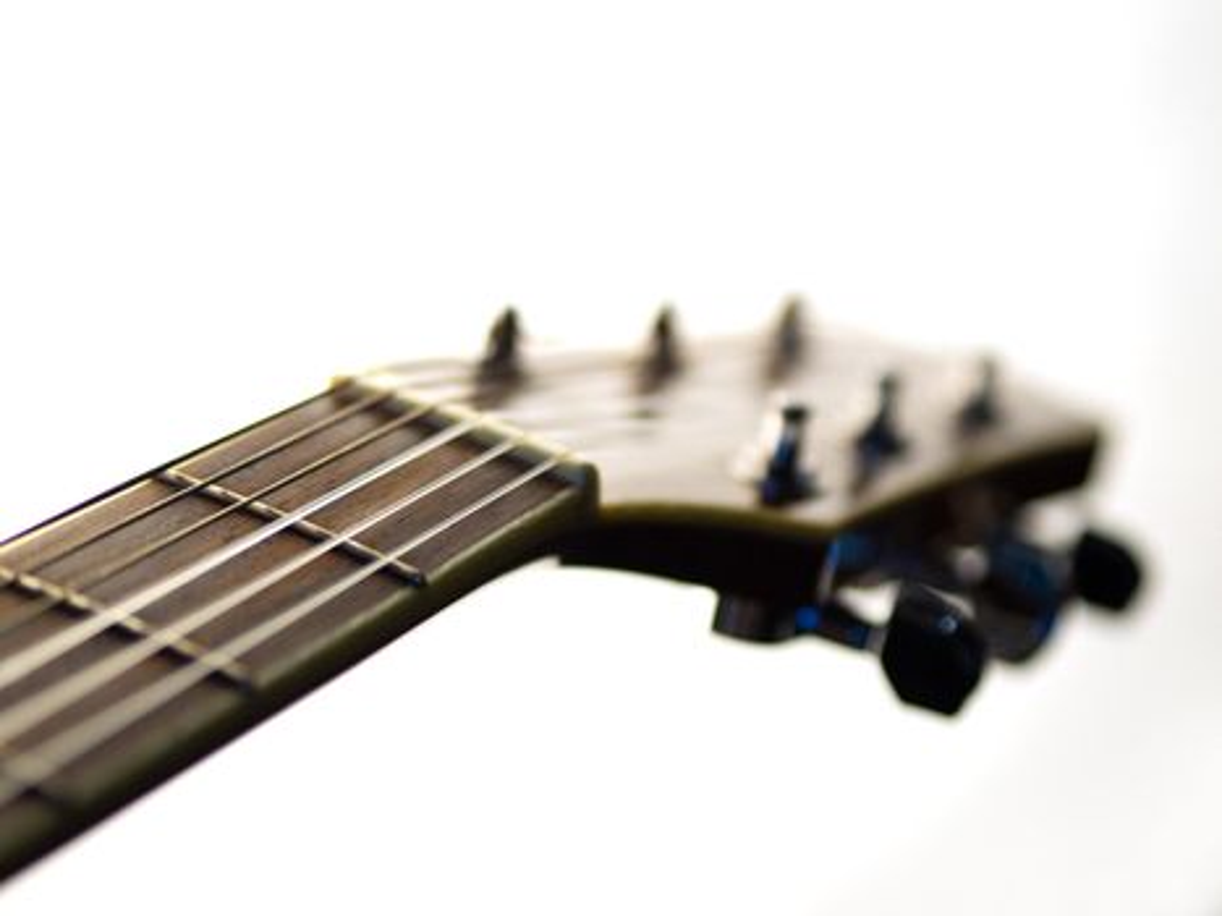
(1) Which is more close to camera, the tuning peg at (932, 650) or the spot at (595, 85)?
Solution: The closer one is the tuning peg at (932, 650).
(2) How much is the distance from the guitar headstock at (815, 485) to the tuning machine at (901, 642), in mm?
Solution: Best guess: 35 mm.
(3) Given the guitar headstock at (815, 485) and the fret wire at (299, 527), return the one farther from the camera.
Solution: My answer is the guitar headstock.
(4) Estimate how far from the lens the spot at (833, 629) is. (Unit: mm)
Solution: Around 338 mm.
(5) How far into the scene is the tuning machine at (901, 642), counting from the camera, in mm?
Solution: The depth is 323 mm.
